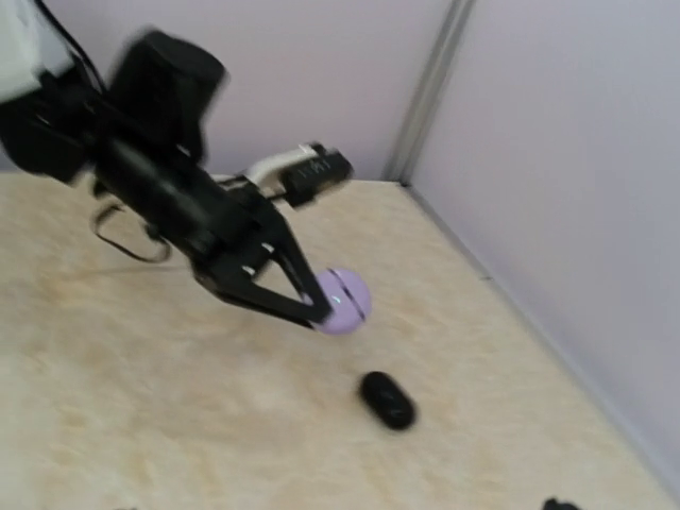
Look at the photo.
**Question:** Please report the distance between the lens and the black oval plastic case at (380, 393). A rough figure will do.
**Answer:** It's 0.50m away.

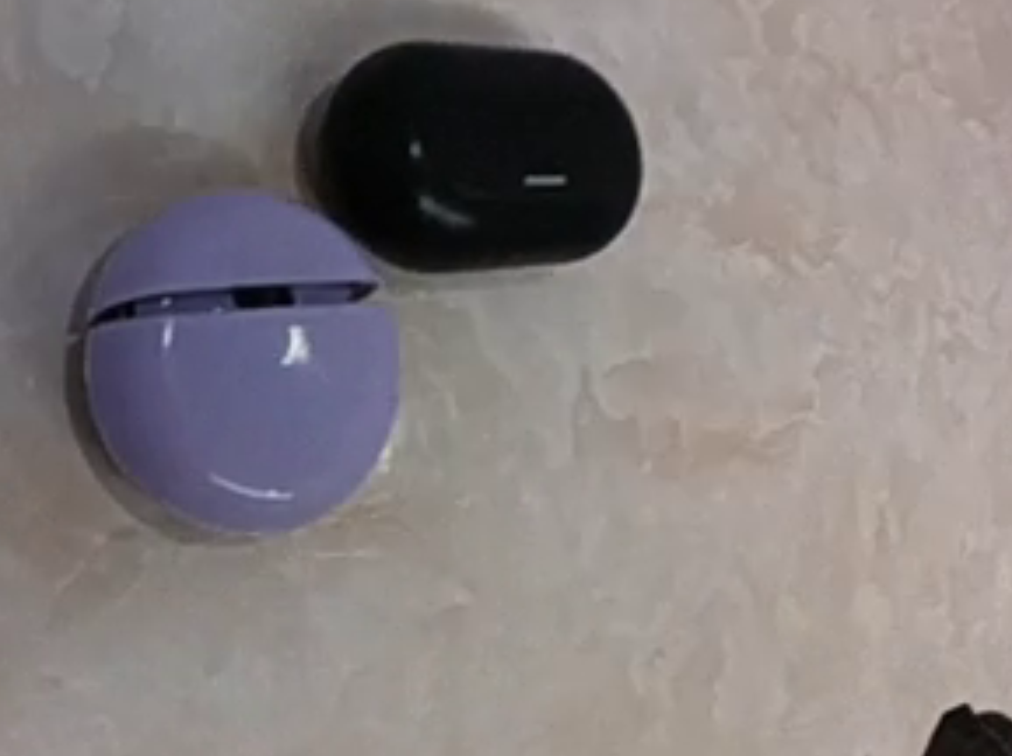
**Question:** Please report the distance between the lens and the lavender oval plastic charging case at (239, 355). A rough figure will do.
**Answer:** It's 0.17m away.

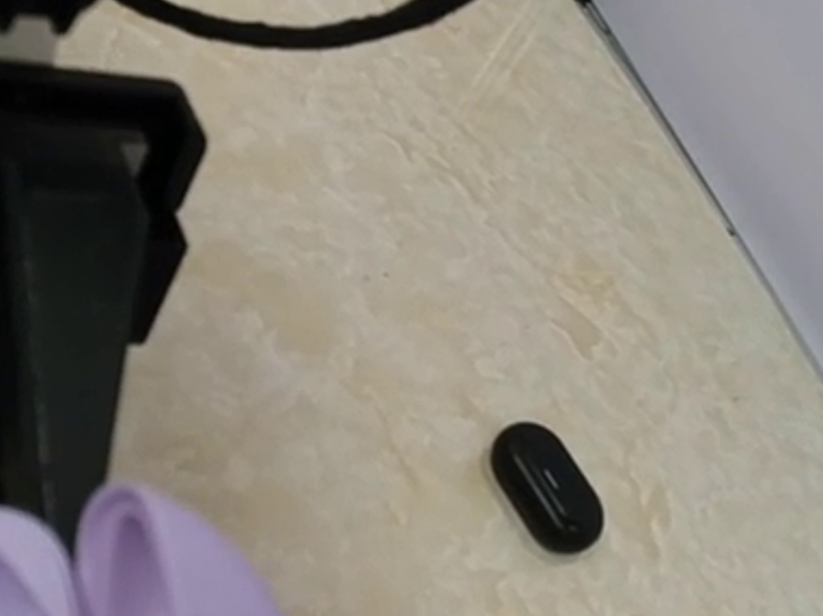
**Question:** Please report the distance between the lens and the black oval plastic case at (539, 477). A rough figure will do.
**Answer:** It's 0.49m away.

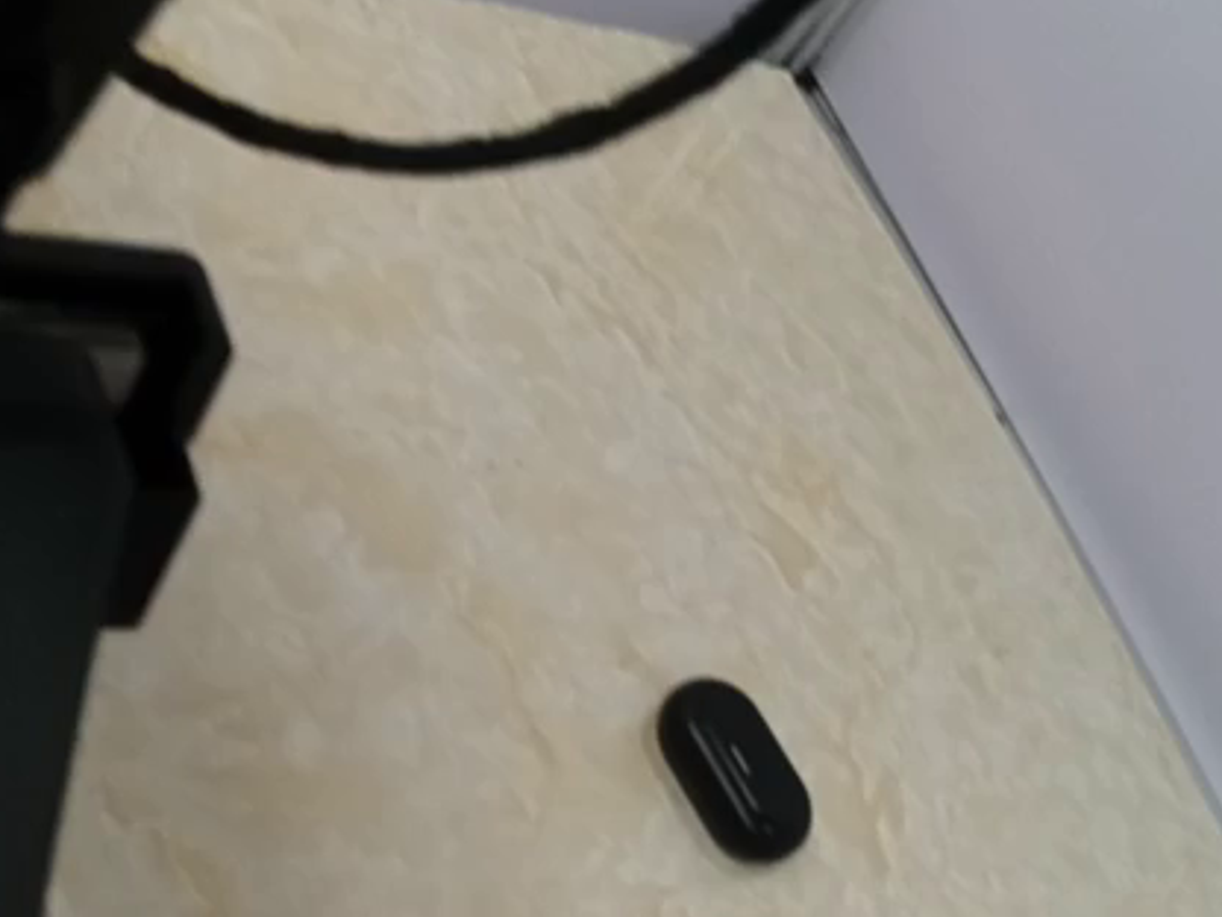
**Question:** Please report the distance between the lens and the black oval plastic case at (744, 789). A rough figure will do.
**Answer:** It's 0.48m away.

